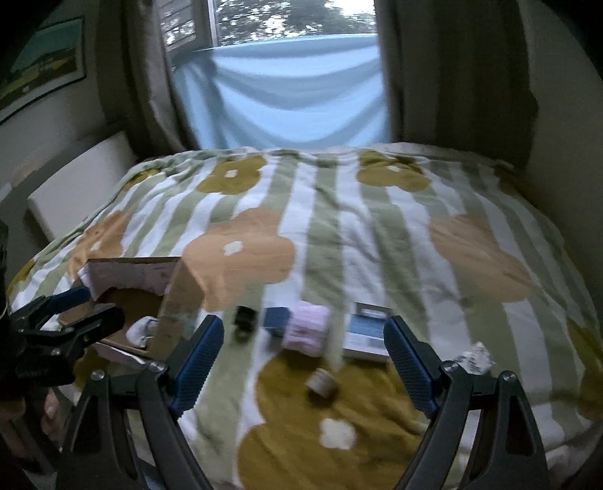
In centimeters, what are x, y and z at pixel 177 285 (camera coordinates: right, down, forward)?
(-19.4, 4.7, 32.6)

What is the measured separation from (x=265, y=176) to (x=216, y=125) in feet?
2.567

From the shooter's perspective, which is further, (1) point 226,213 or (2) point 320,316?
(1) point 226,213

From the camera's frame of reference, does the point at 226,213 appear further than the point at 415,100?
No

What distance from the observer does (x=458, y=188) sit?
0.557 meters

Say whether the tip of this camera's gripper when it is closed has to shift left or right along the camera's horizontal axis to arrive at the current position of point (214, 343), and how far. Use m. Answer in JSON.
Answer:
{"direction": "left", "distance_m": 0.043}

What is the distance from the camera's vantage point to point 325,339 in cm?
34.1

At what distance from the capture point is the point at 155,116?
88.7 centimetres

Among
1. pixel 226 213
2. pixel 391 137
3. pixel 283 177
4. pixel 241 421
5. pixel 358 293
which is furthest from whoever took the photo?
pixel 391 137

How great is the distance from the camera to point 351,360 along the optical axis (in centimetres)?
30.6

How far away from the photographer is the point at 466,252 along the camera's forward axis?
14.25 inches

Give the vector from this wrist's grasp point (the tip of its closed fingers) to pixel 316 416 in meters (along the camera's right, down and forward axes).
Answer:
(0.019, 0.171, 0.118)

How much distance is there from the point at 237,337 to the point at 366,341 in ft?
0.672

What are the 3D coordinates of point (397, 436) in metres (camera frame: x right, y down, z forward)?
(0.121, 0.225, 0.204)

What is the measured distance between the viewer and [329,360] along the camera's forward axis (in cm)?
31.1

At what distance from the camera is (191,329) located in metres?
0.353

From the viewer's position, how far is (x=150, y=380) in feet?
0.202

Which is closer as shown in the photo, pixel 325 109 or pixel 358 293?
pixel 358 293

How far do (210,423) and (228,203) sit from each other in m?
0.563

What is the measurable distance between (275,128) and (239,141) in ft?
0.799

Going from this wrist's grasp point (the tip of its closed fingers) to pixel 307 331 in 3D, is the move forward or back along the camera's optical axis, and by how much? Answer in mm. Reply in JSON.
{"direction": "forward", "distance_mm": 181}

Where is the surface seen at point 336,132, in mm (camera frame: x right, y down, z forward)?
(194, -671, 1120)

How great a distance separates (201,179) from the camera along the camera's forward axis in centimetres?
82.2

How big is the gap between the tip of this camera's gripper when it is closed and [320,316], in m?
0.205

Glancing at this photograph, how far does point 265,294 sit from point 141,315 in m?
0.270

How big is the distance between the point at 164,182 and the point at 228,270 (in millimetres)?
581

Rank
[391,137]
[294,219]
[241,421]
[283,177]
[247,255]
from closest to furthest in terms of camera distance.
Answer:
[241,421], [247,255], [294,219], [283,177], [391,137]
